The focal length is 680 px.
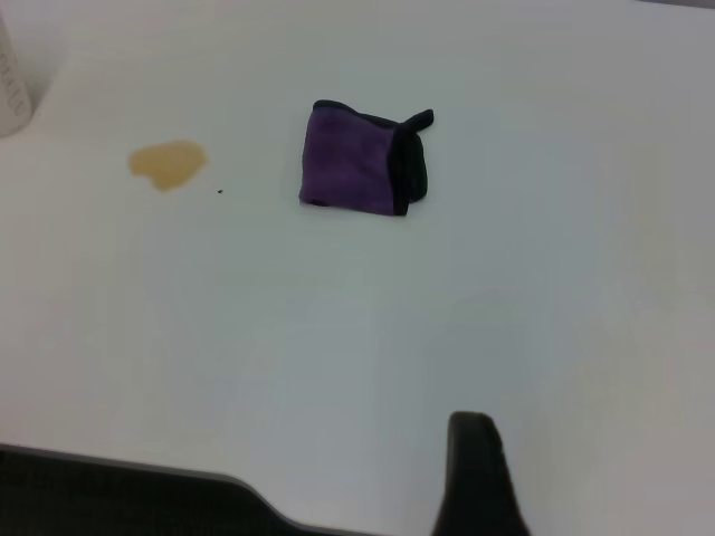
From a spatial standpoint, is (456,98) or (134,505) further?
(456,98)

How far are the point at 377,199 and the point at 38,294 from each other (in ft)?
0.934

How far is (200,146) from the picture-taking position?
2.055 ft

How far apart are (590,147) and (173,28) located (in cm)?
43.6

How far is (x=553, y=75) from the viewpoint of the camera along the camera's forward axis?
687 mm

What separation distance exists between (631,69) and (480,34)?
15.6cm

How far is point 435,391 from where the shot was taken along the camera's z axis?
0.503 metres

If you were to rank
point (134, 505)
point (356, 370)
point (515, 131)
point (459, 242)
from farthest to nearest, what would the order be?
point (515, 131), point (459, 242), point (356, 370), point (134, 505)

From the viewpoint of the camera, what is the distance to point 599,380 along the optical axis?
51.0 cm

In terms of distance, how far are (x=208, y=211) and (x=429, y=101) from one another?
243 mm

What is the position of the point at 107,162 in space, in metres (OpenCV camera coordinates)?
(-0.219, -0.100, 0.614)

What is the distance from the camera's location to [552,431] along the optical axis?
0.488 meters

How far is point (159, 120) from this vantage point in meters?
0.643

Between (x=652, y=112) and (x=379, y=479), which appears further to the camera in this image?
(x=652, y=112)

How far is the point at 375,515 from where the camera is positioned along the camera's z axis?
1.493 ft

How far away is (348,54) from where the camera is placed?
69.8cm

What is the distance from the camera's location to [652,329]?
53.4 centimetres

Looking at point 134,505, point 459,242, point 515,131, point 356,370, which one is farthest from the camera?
point 515,131

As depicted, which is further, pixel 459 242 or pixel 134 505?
pixel 459 242

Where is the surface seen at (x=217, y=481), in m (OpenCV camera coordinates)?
(-0.091, 0.142, 0.464)

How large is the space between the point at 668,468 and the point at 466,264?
0.686 feet

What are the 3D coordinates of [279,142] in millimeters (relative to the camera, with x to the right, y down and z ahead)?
(-66, -122, 632)

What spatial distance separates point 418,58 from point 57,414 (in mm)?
473
